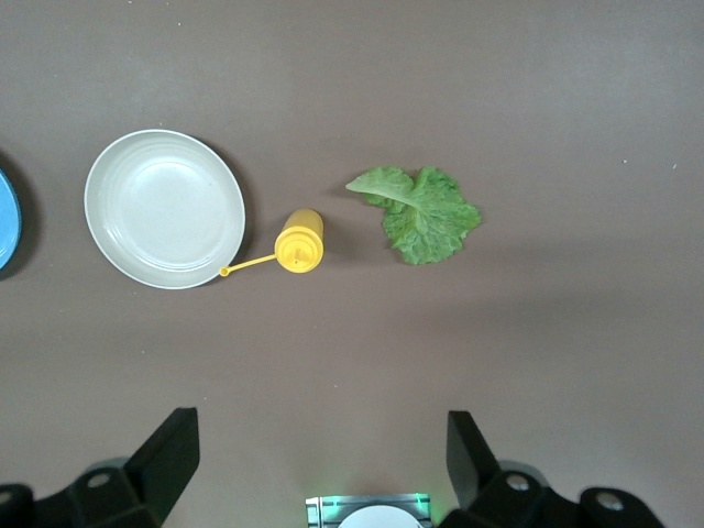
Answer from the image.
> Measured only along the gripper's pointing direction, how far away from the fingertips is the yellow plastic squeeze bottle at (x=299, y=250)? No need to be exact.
10 in.
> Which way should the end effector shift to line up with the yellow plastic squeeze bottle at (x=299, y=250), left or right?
Left.
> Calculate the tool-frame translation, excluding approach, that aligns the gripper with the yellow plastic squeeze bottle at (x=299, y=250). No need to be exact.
Left by 2 in, up by 2 in.
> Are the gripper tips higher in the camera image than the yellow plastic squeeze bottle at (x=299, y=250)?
No.
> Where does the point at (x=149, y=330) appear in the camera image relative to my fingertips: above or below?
Above.
